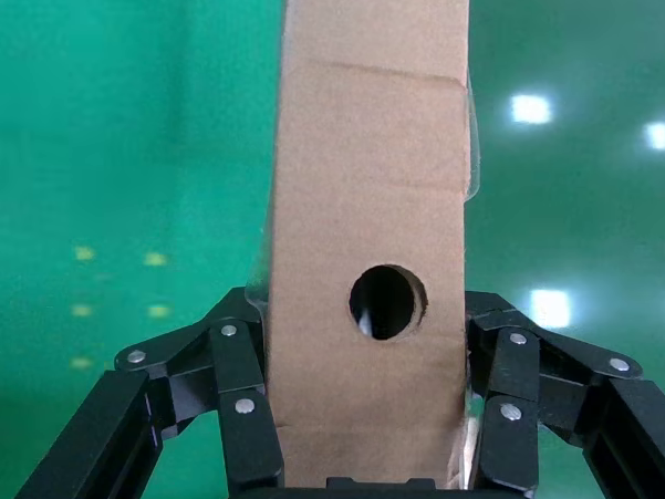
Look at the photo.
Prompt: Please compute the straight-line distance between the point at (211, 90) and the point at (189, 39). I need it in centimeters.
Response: Somewhere around 6.7 centimeters.

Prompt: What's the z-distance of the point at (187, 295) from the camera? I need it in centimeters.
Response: Depth: 50.5 centimeters.

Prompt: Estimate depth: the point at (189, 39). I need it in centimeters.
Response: Approximately 56.7 centimeters.

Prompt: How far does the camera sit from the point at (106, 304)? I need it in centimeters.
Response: The depth is 48.6 centimeters.

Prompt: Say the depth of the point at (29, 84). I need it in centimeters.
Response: Estimated at 50.6 centimeters.

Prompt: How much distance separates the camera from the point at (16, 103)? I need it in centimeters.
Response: It's roughly 49.8 centimeters from the lens.

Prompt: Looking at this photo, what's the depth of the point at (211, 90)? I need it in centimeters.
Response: It's roughly 56.2 centimeters from the lens.

